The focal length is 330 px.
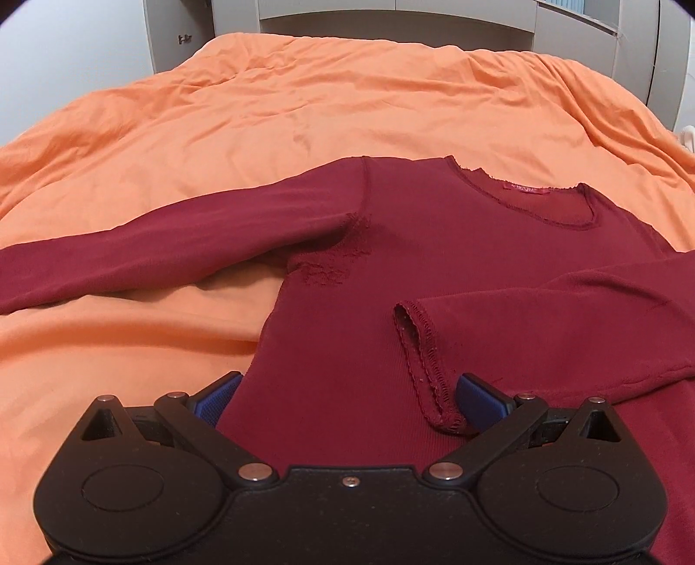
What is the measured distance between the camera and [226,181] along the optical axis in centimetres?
31.1

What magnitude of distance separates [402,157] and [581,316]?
0.254 meters

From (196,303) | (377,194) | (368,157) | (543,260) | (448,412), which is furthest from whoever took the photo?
(368,157)

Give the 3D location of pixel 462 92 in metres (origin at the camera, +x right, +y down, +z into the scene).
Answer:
(0.229, -0.432, 0.548)

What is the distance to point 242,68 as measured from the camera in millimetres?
749

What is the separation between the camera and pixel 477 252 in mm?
221

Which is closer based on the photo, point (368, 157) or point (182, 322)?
point (182, 322)

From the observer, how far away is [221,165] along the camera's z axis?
334 millimetres

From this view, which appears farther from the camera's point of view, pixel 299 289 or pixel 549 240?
pixel 549 240

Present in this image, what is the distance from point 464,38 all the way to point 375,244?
64.69 inches

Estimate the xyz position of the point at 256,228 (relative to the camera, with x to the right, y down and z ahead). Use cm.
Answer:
(-7.1, -5.3, 23.1)

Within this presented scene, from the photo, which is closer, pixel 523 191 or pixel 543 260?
pixel 543 260

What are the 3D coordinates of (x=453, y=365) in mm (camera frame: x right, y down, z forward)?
(50, 32, 155)

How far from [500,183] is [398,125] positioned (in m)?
0.192

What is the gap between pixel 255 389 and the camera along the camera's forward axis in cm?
12.9

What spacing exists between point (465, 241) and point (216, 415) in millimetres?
200

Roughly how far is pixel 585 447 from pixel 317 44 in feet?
3.604

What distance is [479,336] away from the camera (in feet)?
0.540

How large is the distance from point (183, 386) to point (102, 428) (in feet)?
0.192

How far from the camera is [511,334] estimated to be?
166 mm

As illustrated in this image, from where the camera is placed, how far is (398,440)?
124 millimetres

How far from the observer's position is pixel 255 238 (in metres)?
0.221

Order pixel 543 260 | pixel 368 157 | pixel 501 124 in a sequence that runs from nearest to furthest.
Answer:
1. pixel 543 260
2. pixel 368 157
3. pixel 501 124
